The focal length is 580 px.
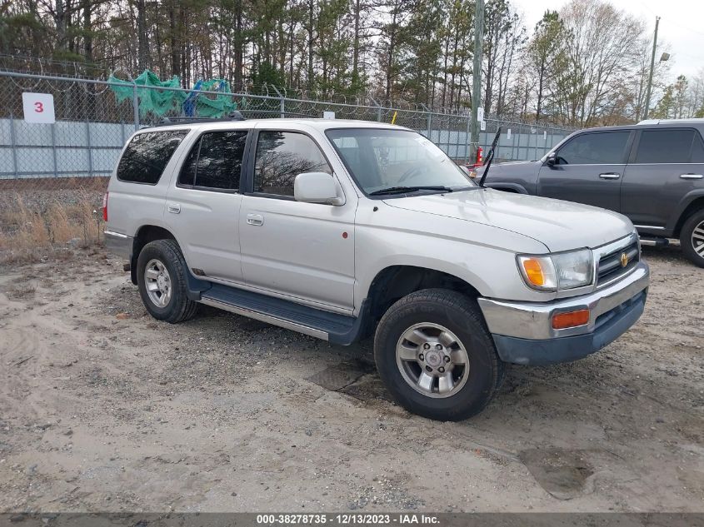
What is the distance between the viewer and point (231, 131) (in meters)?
4.93

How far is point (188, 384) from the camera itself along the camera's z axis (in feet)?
13.9

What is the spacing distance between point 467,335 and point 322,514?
1298 mm

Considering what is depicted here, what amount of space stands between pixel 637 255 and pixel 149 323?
4.32m

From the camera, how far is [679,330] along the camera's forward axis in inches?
210

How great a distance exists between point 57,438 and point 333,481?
1726mm

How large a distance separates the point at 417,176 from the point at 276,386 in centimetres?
193

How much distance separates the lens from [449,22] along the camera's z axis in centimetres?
4062

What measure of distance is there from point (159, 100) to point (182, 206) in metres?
12.2

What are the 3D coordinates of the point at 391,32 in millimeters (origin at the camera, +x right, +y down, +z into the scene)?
(2455, -14467, 36156)

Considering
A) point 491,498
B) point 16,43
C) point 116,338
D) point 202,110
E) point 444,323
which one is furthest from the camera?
point 16,43

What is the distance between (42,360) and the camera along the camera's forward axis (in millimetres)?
4629

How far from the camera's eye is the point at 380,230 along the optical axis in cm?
377

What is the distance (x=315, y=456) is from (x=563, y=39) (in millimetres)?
51619

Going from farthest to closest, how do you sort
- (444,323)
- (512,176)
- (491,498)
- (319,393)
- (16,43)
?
(16,43), (512,176), (319,393), (444,323), (491,498)

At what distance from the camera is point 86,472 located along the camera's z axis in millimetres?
3102

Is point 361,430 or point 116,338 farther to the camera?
point 116,338

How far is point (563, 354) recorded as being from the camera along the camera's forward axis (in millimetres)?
3256

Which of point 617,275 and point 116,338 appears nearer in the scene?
point 617,275

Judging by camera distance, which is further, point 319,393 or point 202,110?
point 202,110

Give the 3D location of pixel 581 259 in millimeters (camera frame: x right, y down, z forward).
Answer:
(1338, -24, 3369)

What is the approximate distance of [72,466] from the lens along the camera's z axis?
315 cm

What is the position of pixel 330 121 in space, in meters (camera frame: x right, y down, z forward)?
(-0.17, -1.14, 4.60)
